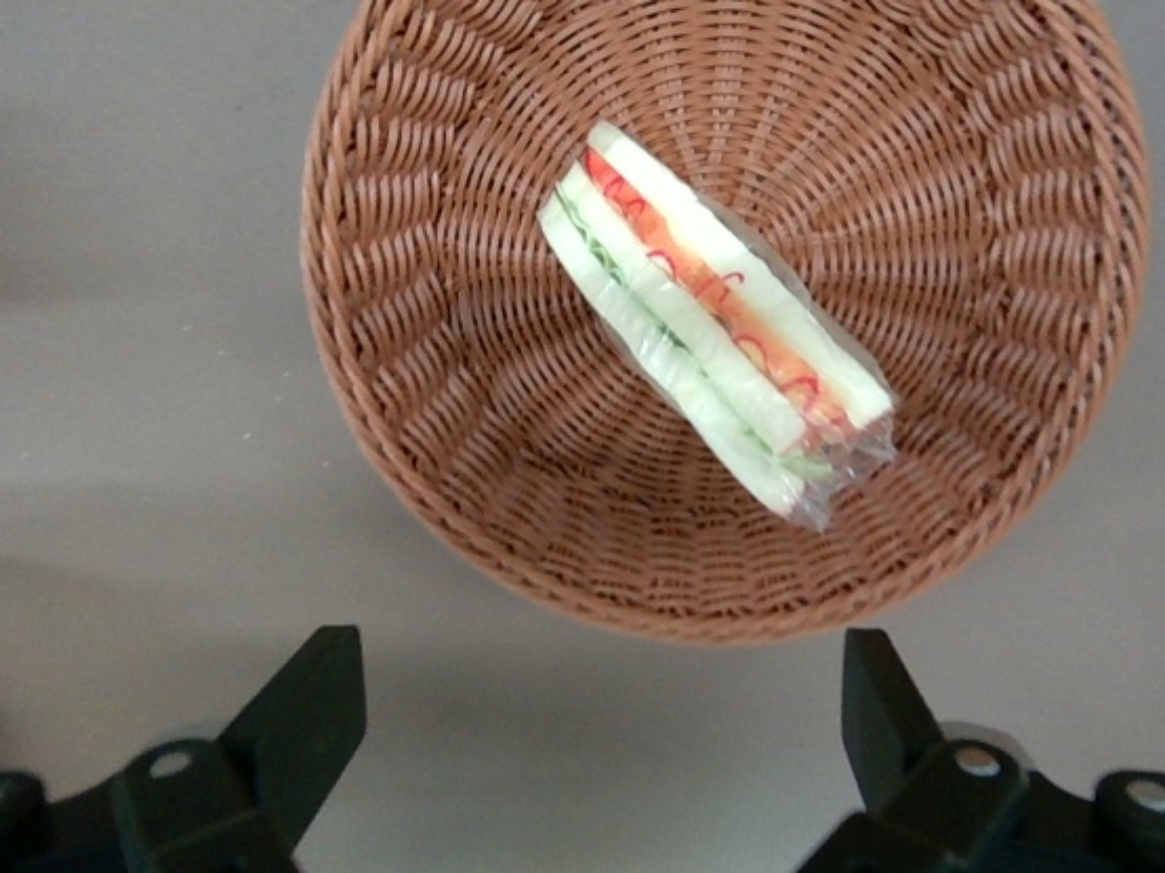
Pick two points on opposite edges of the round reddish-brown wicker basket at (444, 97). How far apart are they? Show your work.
True size ≈ 29.0 cm
Edges: (301, 253), (1147, 253)
Apparent size = 1147 - 301 = 846 px
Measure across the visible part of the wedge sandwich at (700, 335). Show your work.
True size ≈ 5.3 cm
Edges: (651, 382), (779, 263)
Apparent size = √((779 - 651)² + (382 - 263)²) = 175 px
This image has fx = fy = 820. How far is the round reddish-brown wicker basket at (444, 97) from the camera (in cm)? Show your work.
Depth = focal length × true size / apparent size = 820 × 29.0 / 846 = 28.1 cm
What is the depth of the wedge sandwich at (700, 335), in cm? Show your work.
Depth = focal length × true size / apparent size = 820 × 5.3 / 175 = 24.8 cm
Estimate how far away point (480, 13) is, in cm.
28.1
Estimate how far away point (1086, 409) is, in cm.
29.2
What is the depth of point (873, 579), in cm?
32.0
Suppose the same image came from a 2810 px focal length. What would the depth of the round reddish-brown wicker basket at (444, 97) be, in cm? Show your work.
Depth = focal length × true size / apparent size = 2810 × 29.0 / 846 = 96.3 cm
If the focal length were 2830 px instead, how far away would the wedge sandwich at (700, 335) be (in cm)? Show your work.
Depth = focal length × true size / apparent size = 2830 × 5.3 / 175 = 85.7 cm
